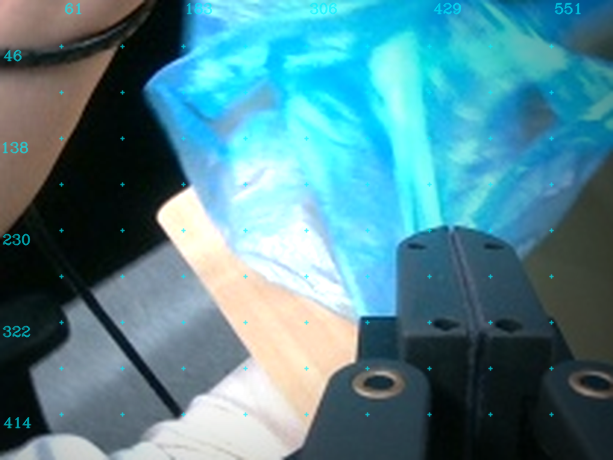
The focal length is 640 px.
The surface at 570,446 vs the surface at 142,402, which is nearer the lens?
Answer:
The surface at 570,446
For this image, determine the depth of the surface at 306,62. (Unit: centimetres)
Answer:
17.1 cm
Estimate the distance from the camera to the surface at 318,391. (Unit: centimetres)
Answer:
36.3 cm
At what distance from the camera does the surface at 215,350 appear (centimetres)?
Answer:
143.6 cm
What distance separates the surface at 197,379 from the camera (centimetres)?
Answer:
138.8 cm
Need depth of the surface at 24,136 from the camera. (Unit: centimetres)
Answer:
38.4 cm
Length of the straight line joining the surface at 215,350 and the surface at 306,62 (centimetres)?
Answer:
131.8 cm
